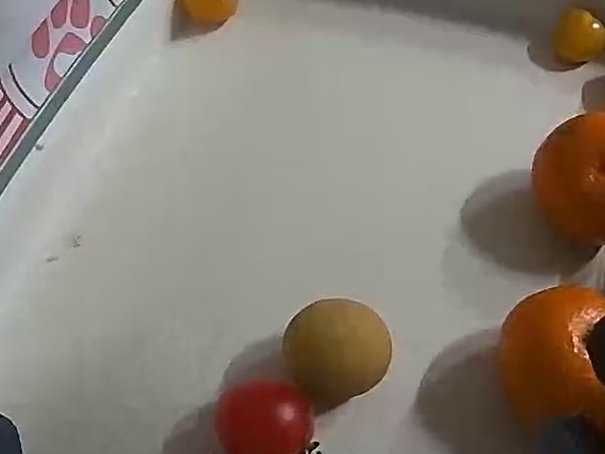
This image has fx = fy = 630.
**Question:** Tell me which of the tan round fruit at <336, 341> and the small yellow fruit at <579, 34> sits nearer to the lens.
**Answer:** The tan round fruit is in front.

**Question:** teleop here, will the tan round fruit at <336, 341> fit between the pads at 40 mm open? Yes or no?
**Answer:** yes

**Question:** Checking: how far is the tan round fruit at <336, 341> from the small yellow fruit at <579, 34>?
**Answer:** They're about 162 mm apart.

